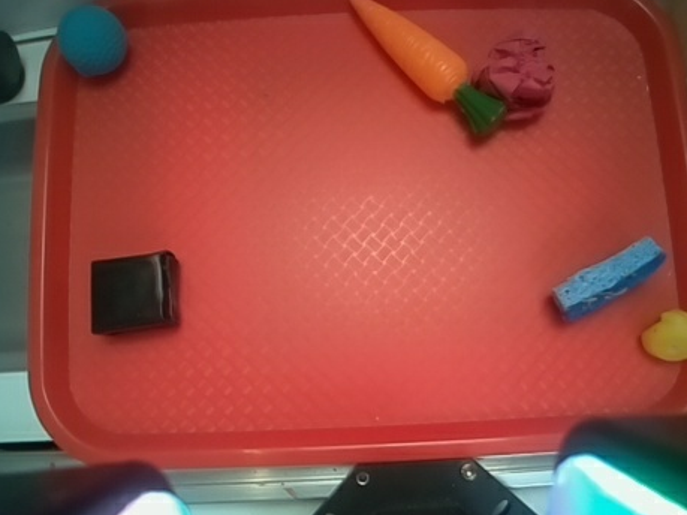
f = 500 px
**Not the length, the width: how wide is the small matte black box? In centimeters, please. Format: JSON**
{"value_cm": 4.8}

